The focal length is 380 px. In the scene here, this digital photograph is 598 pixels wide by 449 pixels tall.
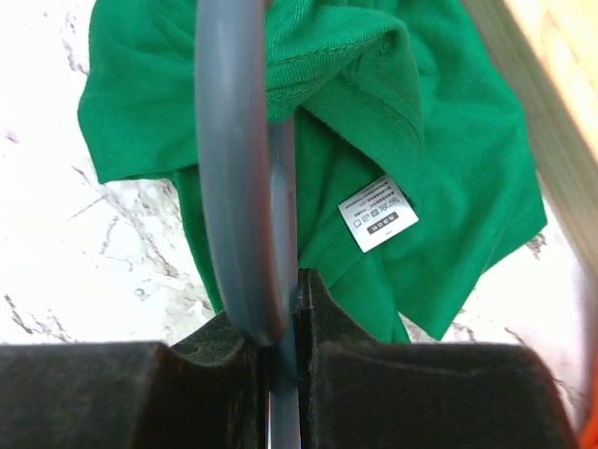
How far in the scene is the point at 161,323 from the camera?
238mm

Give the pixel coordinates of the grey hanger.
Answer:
[240,158]

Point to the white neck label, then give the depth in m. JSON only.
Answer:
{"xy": [377, 213], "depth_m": 0.197}

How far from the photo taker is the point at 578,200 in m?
0.201

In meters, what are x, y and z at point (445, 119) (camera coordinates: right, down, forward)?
(0.081, -0.058, 0.208)

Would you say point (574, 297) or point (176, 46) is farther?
point (574, 297)

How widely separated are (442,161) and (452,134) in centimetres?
1.5

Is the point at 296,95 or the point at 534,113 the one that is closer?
the point at 296,95

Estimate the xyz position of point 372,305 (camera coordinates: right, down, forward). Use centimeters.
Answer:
(3.9, 4.3, 20.1)

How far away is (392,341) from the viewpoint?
0.201 metres

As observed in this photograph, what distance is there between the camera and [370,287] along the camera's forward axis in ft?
0.662

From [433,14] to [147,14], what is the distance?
15.4 centimetres

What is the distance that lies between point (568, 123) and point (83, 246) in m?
0.285

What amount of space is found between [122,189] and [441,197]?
195mm

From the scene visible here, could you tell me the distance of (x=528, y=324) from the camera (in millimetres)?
223

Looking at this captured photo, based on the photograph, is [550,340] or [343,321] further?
[550,340]

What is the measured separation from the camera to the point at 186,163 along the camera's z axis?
18.9cm

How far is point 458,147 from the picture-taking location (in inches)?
8.11

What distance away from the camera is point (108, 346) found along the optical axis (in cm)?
3.5
